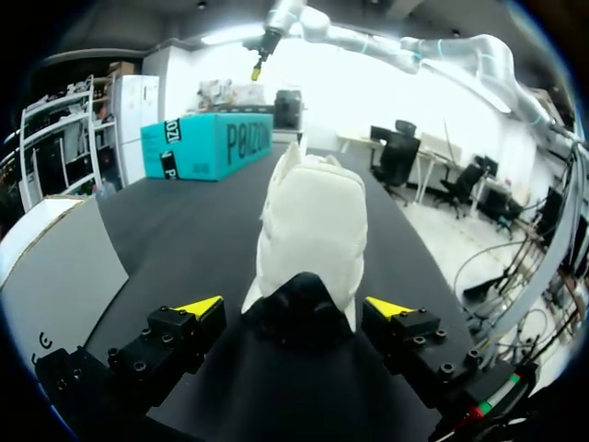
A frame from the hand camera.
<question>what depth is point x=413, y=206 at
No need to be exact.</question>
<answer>It's 237 cm away.</answer>
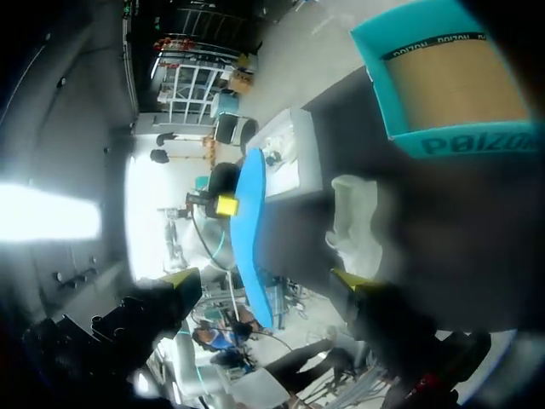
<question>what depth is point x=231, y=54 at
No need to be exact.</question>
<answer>It's 239 cm away.</answer>
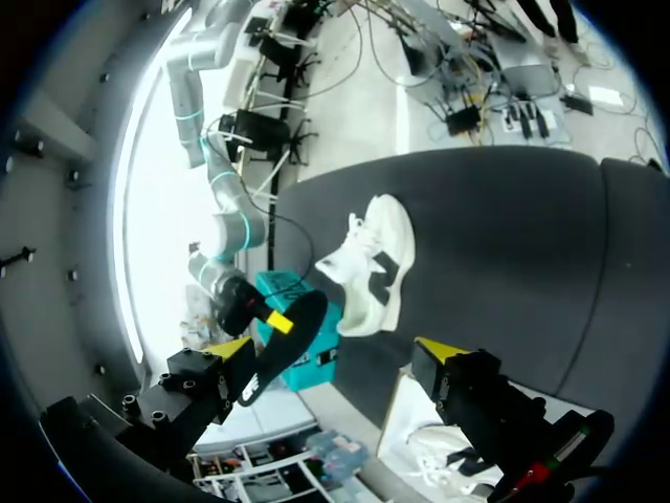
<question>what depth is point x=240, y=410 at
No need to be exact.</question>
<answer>It's 244 cm away.</answer>
